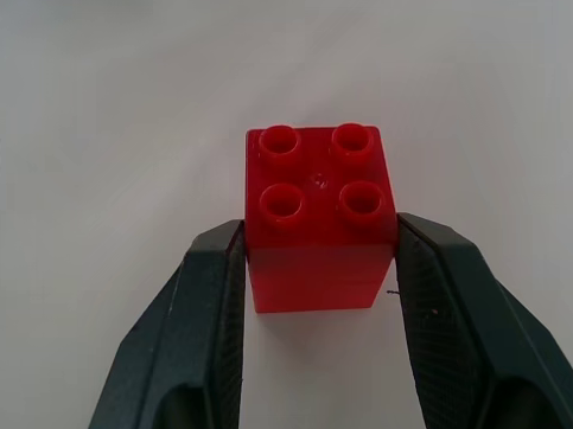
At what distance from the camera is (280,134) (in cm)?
9.8

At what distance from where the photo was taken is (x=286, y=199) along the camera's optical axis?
9.3 centimetres

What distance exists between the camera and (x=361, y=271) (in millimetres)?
99

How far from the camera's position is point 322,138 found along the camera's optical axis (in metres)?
0.101

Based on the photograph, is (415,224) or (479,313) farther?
(415,224)

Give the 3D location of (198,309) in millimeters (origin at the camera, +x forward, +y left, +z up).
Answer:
(67, 12, -13)

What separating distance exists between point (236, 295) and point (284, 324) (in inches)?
1.58

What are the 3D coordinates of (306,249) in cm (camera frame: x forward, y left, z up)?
(9.0, -0.4, -0.6)

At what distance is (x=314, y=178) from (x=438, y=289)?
0.118ft

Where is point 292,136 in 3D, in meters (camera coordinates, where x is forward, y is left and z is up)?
(0.098, -0.001, 0.016)

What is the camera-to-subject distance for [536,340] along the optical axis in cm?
6.1

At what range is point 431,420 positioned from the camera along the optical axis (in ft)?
0.246

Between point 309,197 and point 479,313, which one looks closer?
point 479,313

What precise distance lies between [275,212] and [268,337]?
0.037 metres

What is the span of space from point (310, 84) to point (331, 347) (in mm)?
99

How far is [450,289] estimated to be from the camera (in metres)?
0.067

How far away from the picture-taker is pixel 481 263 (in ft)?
0.232

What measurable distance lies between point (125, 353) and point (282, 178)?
4.7 cm

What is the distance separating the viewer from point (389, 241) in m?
0.090

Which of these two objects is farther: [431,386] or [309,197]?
[309,197]
